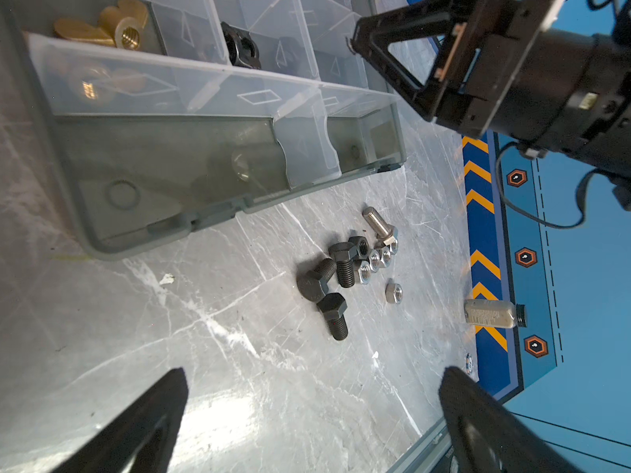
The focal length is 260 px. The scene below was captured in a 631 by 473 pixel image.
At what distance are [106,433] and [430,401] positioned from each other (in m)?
0.465

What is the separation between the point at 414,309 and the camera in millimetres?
405

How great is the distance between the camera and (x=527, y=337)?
63.9cm

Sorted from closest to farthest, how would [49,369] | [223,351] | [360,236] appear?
1. [49,369]
2. [223,351]
3. [360,236]

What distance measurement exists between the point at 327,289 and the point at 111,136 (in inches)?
6.79

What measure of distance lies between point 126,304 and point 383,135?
0.944 ft

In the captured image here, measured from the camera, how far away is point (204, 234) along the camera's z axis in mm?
176

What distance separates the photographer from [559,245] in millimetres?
627

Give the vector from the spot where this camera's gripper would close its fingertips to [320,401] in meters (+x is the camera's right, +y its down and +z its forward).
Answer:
(0.006, 0.091, 0.147)

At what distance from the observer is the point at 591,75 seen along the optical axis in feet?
0.455

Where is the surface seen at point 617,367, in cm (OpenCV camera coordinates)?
(61.6, 24.9, 54.5)

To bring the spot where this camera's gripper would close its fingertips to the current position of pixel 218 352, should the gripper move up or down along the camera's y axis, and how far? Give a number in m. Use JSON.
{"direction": "down", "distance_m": 0.023}

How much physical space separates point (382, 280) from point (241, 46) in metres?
0.273

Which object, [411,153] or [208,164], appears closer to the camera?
[208,164]

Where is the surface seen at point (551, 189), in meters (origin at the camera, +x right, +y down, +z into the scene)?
(0.581, -0.110, 0.650)

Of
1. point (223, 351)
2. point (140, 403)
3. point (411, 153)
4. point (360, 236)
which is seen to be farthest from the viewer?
point (411, 153)

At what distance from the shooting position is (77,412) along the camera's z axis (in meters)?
0.125

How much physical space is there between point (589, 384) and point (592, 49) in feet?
2.358

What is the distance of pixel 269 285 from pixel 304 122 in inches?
4.77

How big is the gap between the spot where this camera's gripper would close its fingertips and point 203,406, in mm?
111

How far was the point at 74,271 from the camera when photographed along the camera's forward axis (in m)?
0.127

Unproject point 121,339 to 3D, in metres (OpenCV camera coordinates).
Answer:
(-0.101, 0.050, 0.139)

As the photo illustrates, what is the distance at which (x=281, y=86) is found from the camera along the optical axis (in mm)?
165

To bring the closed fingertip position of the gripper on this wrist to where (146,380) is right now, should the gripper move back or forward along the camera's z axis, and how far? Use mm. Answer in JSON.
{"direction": "forward", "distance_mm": 51}

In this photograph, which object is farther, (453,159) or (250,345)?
(453,159)

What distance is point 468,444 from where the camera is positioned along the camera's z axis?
0.275 feet
